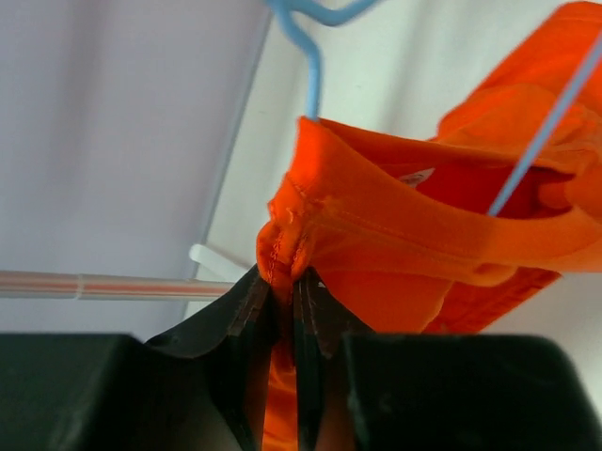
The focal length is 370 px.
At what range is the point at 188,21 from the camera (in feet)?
1.771

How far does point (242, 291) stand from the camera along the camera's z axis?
4.27 inches

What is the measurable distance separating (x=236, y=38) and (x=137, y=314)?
49.0 cm

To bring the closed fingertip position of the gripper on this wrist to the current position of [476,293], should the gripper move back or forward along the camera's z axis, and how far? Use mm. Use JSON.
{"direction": "forward", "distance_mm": 182}

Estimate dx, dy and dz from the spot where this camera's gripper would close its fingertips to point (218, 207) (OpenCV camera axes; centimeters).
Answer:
(-12.7, -5.8, 47.4)

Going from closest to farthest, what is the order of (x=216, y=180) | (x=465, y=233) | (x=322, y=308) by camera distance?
(x=322, y=308)
(x=465, y=233)
(x=216, y=180)

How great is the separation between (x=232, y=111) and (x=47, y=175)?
299mm

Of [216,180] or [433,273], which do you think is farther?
[216,180]

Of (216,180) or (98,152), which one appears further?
(216,180)

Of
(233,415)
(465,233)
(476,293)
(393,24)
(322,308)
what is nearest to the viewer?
(233,415)

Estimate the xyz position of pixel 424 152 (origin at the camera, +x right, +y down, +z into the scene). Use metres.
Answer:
(0.053, -0.033, 0.152)

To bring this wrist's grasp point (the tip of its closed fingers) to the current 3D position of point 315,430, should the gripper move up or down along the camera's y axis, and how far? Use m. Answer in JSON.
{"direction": "down", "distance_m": 0.021}

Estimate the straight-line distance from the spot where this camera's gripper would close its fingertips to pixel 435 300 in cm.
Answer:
8.3

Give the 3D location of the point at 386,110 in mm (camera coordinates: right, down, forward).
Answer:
(105, -143, 433)

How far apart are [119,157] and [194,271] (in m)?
0.228

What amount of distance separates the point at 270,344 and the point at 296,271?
0.079 feet

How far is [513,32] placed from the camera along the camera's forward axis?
0.349m

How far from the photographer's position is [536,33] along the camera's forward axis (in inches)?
13.03

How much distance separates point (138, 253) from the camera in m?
0.591

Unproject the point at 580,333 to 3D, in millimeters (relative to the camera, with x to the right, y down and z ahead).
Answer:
(226, 81, 289)

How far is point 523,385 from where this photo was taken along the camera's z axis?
0.031 m

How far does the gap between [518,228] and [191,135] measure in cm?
53.2

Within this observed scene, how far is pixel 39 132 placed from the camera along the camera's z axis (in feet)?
1.489

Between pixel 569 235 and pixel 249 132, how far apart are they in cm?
49.0

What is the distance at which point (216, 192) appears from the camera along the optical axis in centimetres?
64.0

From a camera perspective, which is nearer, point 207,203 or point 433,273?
point 433,273

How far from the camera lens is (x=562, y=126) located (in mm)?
267
